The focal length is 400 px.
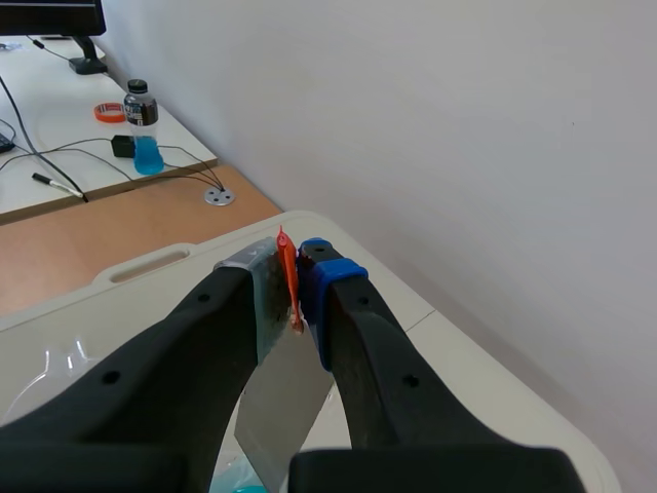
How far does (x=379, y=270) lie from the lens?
574 mm

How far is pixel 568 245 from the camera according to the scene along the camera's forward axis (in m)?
0.514

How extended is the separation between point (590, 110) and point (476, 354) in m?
0.311

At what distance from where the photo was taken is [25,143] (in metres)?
0.981

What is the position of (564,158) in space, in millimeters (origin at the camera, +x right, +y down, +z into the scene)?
(277, -103, 481)

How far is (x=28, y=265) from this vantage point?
0.735 metres

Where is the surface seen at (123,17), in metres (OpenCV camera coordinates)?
(-0.671, -0.718, 1.258)

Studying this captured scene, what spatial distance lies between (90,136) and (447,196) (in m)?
0.949

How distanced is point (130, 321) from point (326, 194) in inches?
18.98

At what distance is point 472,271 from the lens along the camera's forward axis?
63.6 cm

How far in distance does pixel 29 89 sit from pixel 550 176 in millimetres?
1401

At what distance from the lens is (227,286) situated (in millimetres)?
95

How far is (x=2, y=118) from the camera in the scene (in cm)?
103.6

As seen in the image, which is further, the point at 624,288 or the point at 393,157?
the point at 393,157

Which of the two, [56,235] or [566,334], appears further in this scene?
[56,235]

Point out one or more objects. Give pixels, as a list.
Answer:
- metal plate (282, 394)
- orange handle (290, 280)

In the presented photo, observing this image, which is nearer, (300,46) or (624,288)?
(624,288)

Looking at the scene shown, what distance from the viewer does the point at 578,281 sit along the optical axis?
0.520 m
